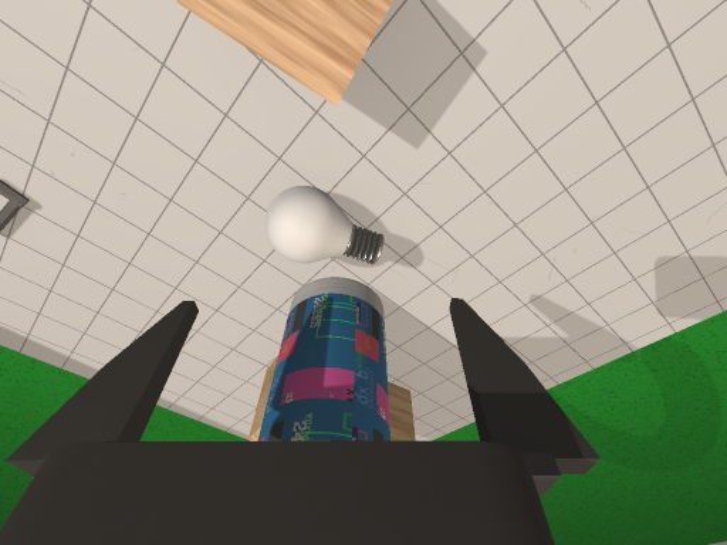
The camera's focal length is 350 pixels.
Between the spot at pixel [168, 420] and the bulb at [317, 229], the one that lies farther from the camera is the spot at pixel [168, 420].
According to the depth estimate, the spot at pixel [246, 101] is 15.3 cm from the camera.
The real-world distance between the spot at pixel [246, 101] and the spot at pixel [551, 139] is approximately 13.9 cm.
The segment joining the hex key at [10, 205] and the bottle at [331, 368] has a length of 18.5 cm.
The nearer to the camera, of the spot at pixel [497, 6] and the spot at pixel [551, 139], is the spot at pixel [497, 6].
